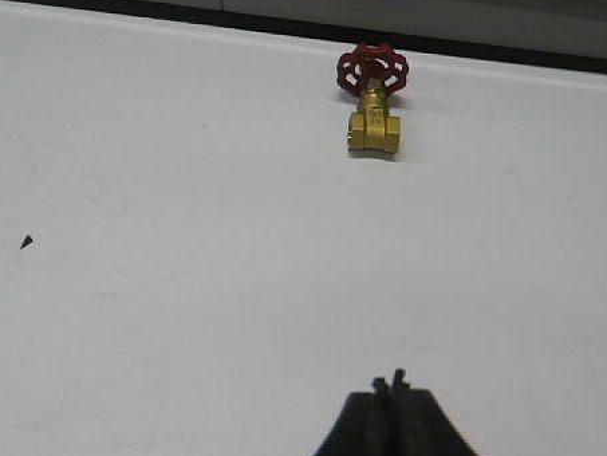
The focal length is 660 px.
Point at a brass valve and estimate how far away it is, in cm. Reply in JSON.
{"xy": [371, 71], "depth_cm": 47.2}
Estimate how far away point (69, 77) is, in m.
0.459
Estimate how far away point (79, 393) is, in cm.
32.2
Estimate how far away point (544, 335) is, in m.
0.390
